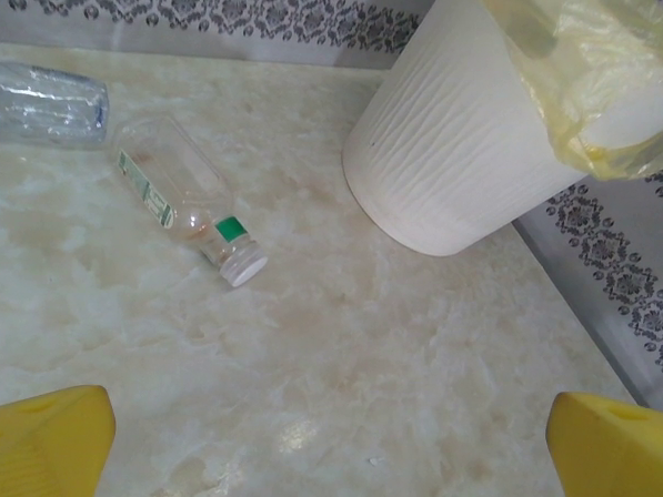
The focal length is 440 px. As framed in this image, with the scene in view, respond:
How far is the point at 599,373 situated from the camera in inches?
23.76

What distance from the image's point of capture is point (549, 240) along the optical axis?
0.700 m

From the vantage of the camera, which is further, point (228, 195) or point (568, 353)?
point (568, 353)

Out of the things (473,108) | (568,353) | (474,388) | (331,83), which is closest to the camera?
(473,108)

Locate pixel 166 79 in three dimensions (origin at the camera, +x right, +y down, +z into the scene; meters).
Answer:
(-0.184, -0.188, 0.483)

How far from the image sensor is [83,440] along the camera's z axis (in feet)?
0.273

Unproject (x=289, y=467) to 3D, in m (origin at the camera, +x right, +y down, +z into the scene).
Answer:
(-0.033, 0.170, 0.335)

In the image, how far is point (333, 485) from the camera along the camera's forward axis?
0.344 meters

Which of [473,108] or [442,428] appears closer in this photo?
[473,108]

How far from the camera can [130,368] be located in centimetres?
31.5

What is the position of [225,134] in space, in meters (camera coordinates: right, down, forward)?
(-0.117, -0.126, 0.484)

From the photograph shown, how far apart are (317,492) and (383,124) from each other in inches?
14.21

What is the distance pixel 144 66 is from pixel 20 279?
27.9 cm

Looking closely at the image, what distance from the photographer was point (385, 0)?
610 mm

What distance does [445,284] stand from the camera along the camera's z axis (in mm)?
538

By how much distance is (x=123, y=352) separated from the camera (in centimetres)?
31.9

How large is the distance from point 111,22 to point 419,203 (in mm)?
369

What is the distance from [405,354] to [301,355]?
12.0 centimetres

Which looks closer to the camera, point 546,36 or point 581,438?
point 581,438

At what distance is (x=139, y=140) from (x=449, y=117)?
29.2 centimetres

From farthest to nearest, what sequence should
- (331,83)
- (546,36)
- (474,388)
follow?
1. (331,83)
2. (474,388)
3. (546,36)

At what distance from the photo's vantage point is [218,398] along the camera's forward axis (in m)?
0.335

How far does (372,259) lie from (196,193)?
0.211m
